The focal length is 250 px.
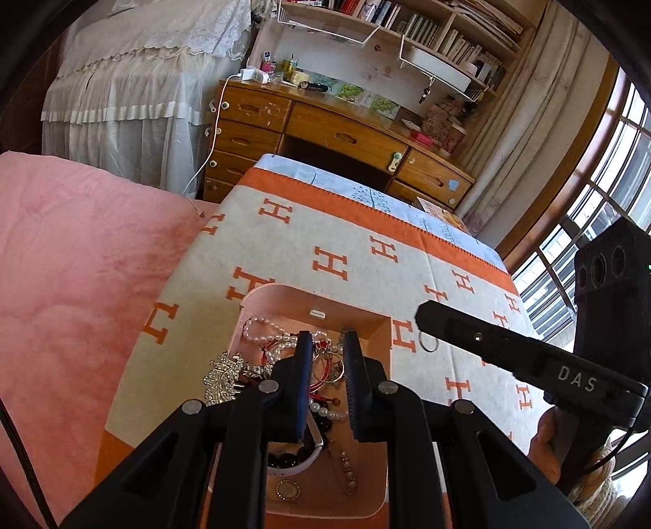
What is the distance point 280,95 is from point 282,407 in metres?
1.04

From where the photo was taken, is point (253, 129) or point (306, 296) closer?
point (306, 296)

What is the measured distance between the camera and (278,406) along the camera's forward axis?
0.07 meters

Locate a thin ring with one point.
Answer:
[428,342]

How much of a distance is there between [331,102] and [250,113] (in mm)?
352

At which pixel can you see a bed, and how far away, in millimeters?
(366,261), 348 millimeters

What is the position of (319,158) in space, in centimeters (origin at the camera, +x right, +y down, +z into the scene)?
(-2.1, -51.6, 101.5)

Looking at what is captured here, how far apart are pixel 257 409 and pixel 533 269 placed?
120.8cm

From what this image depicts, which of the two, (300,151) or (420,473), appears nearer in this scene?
(420,473)

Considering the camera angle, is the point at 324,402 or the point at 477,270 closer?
the point at 324,402

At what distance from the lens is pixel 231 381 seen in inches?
5.58

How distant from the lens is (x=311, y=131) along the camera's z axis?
0.88 m

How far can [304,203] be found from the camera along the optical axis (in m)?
0.39

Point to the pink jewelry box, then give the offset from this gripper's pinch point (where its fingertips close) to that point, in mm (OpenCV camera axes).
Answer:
[379, 338], offset (53, 24, 100)

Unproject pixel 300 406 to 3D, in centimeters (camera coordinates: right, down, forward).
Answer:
(-0.7, 4.2, 7.3)

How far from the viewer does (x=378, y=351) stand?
223 millimetres

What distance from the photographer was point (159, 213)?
17.30 inches

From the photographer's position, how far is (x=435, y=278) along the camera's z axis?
382mm

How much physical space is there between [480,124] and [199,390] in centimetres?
142.1

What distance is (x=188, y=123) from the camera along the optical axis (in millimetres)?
826
